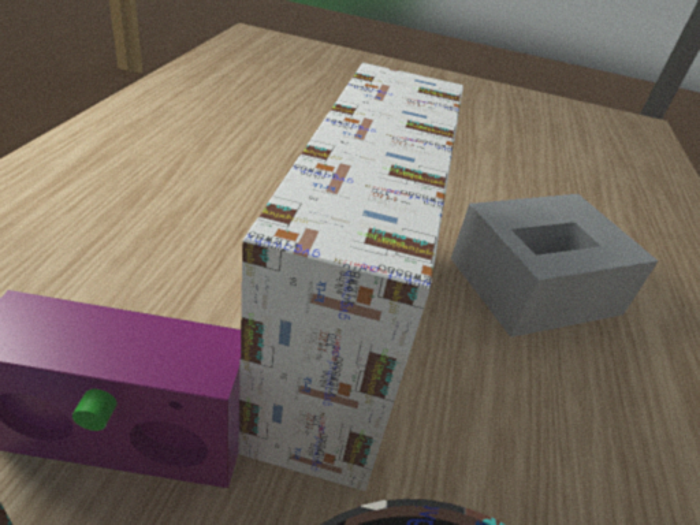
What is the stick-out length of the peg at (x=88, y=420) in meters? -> 0.01
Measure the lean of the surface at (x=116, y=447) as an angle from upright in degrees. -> 0
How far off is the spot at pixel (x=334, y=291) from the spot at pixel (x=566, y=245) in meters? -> 0.29
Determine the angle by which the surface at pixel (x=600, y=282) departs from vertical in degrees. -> 0
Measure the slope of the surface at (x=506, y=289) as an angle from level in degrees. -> 90
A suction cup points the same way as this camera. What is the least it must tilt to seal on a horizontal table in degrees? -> 51
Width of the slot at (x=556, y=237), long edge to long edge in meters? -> 0.03
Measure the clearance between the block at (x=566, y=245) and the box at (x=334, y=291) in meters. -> 0.03
